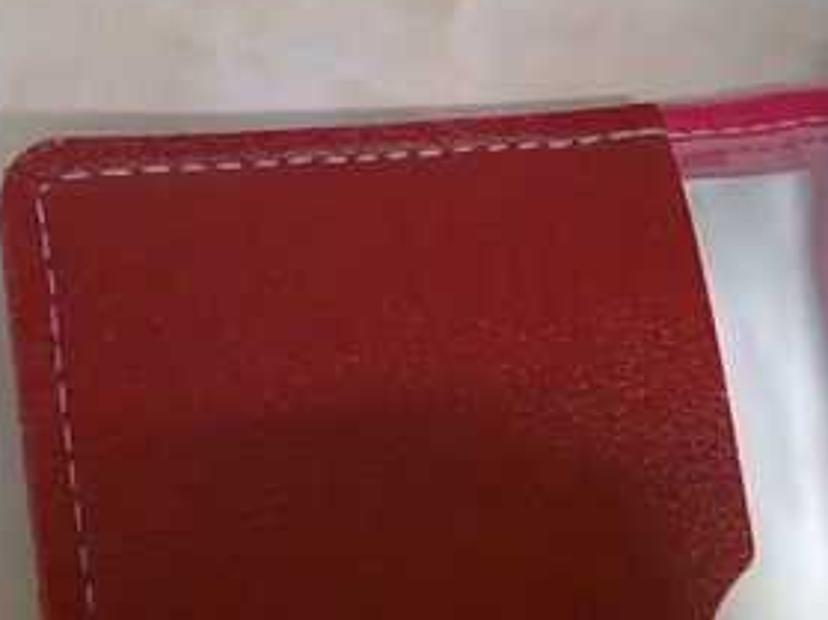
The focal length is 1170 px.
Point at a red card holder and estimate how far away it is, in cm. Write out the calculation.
Position in the image: (393, 529)
Edge pixels: (40, 568), (745, 527)
Apparent size = sqrt((745 - 40)^2 + (568 - 527)^2) = 706 px
Real size ≈ 5.7 cm
Depth = focal length * real size / apparent size = 1170 * 5.7 / 706 = 9.4 cm
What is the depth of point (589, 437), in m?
0.10
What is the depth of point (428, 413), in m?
0.09
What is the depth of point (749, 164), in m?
0.11
